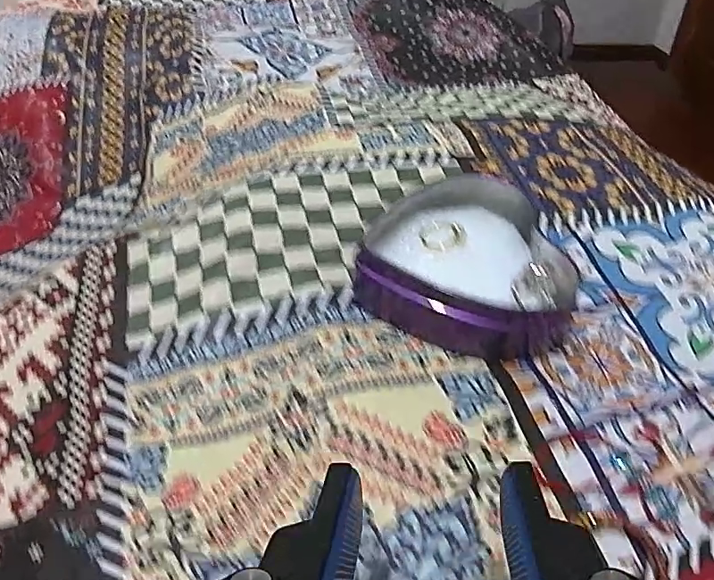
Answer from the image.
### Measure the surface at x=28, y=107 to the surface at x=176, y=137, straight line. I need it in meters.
I'd say 0.187 meters.

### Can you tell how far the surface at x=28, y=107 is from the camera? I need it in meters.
Roughly 0.487 meters.

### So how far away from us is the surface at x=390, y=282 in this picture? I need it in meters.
Roughly 0.232 meters.

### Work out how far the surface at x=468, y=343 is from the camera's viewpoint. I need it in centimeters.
Its depth is about 23.2 centimeters.

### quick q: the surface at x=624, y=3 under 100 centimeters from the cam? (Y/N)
N.

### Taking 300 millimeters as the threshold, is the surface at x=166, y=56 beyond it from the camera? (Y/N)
Y.

